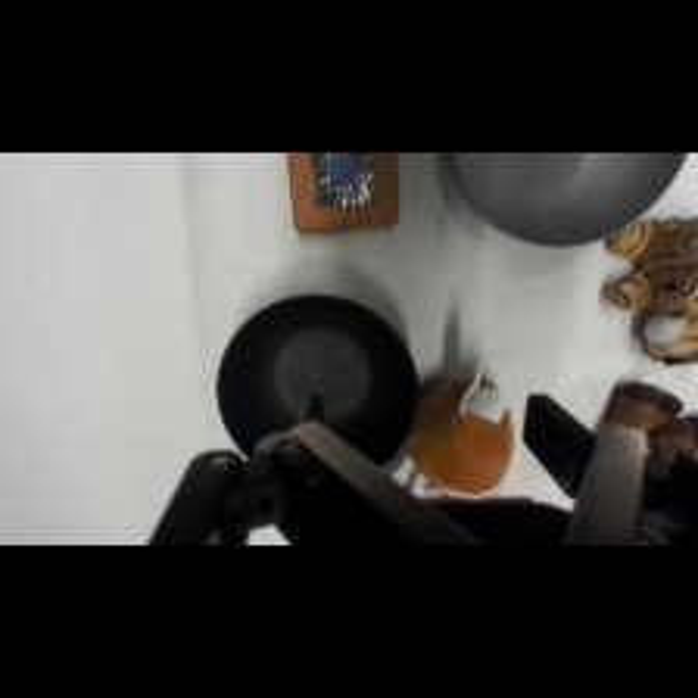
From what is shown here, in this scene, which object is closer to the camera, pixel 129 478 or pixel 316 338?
pixel 316 338

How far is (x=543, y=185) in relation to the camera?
1.103 feet

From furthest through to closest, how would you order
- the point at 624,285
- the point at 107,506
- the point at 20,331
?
1. the point at 107,506
2. the point at 20,331
3. the point at 624,285

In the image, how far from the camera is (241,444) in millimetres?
342

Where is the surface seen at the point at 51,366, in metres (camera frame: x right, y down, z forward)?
(-0.312, 0.013, 0.393)

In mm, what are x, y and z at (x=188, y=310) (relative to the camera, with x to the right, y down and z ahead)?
(-161, -44, 375)

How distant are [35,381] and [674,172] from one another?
606 mm

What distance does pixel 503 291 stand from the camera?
36.3 cm

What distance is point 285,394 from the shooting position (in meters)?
0.388

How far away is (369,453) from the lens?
356mm

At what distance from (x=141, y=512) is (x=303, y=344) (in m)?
0.278

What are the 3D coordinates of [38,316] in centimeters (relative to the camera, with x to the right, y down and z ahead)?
(-31.4, -3.8, 38.0)

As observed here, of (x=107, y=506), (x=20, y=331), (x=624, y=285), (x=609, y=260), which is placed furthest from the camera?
(x=107, y=506)

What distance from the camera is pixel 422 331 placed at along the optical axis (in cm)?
37.4

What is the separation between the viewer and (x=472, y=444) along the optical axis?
1.032 feet

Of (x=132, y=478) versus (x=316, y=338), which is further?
(x=132, y=478)

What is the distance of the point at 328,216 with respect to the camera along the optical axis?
0.317 metres

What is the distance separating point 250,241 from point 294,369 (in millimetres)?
131

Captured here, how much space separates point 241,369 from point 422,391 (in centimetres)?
18.1

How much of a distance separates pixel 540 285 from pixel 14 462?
0.592 m

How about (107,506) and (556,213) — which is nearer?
(556,213)

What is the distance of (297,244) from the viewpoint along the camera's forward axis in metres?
0.358

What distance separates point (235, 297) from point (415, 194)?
0.197 m
